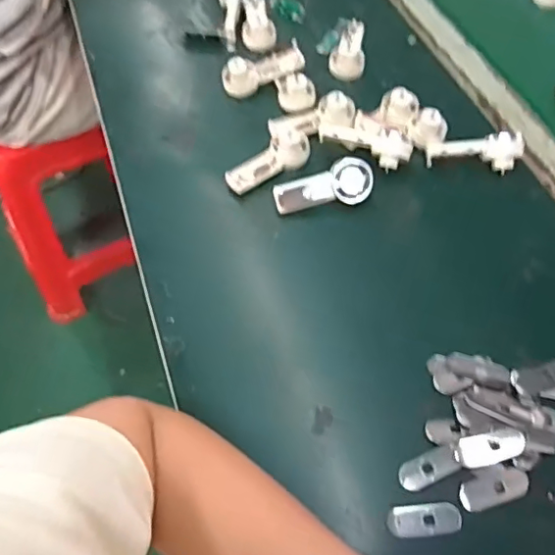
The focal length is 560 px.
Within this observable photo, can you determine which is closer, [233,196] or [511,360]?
[511,360]

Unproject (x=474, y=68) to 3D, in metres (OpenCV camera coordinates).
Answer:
(0.233, -0.248, 0.663)

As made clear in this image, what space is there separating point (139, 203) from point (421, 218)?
0.274 m

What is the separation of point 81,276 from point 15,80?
449 millimetres

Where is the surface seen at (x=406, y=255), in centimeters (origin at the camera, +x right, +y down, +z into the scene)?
(12.2, -2.1, 53.0)

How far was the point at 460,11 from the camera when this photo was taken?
31.88 inches

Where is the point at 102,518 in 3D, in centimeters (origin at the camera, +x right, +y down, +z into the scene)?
(-8.2, 11.2, 26.2)

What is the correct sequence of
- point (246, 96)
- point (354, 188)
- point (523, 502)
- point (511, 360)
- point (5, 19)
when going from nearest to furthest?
point (523, 502)
point (511, 360)
point (354, 188)
point (246, 96)
point (5, 19)

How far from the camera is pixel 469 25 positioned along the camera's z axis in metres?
0.800

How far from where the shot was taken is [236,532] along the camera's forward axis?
32.3cm

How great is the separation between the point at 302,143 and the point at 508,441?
0.340 m

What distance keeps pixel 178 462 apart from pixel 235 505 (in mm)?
44

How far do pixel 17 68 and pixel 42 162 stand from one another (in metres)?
0.183

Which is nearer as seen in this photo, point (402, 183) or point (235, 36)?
point (402, 183)

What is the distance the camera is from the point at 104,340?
1.292 meters

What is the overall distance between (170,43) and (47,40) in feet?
0.976

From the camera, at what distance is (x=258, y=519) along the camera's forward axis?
0.326 meters

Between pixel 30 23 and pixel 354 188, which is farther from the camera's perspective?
pixel 30 23

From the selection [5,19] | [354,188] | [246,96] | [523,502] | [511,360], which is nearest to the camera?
[523,502]

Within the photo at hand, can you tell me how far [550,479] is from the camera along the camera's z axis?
0.399m

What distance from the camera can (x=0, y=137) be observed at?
3.152 feet

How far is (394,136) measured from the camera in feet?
1.823

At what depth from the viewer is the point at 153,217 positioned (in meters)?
0.543
